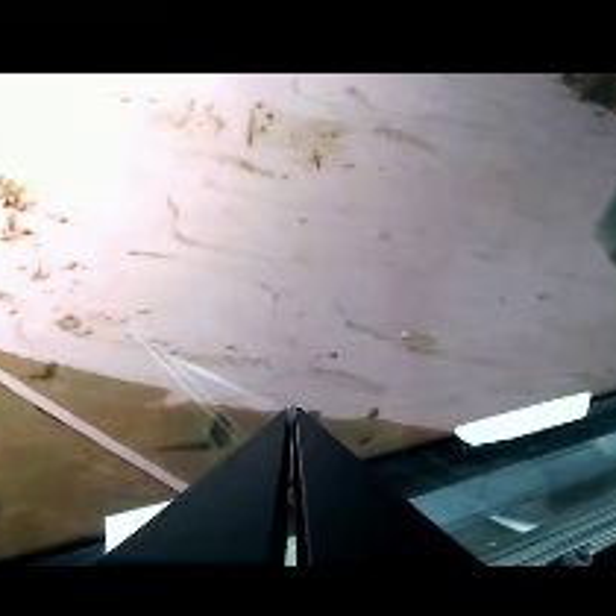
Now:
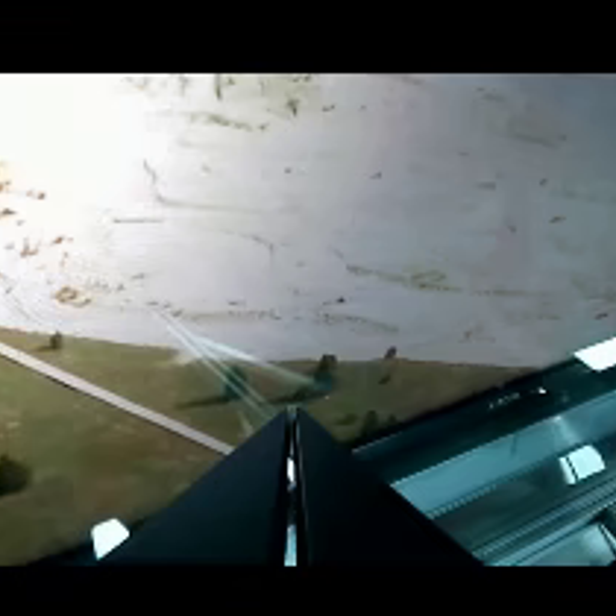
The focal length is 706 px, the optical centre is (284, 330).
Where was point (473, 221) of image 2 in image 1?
[467, 290]
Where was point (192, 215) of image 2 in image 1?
[206, 256]
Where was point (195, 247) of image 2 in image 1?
[204, 288]
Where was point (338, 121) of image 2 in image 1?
[357, 180]
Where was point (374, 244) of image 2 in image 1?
[373, 303]
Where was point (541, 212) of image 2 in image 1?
[529, 288]
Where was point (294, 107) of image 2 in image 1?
[318, 161]
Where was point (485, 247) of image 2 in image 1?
[475, 316]
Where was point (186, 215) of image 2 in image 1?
[200, 255]
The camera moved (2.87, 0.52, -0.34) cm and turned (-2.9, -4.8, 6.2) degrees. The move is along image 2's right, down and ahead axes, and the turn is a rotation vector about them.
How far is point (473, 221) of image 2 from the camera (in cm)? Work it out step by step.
Match in image 1: (467, 290)
Lens distortion: small
Without the rotation = (467, 290) rotated by (2.9, 4.8, -6.2) degrees = (525, 229)
Shift in x = 525 - 473 = 52 px
Pixels from centre = 525 - 284 = 241 px
Depth = (focal length × move right - pixels from centre × move ahead) / shift = (706 × 2.87 - 241 × (-0.34)) / 52 = (2026.22 - (-81.94)) / 52 = 2108.16 / 52 = 40.5 cm
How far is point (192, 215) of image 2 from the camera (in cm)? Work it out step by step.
Match in image 1: (206, 256)
Lens distortion: small
Without the rotation = (206, 256) rotated by (2.9, 4.8, -6.2) degrees = (256, 226)
Shift in x = 256 - 192 = 64 px
Pixels from centre = 256 - 284 = -28 px
Depth = (focal length × move right - pixels from centre × move ahead) / shift = (706 × 2.87 - (-28) × (-0.34)) / 64 = (2026.22 - 9.52) / 64 = 2016.7 / 64 = 31.5 cm
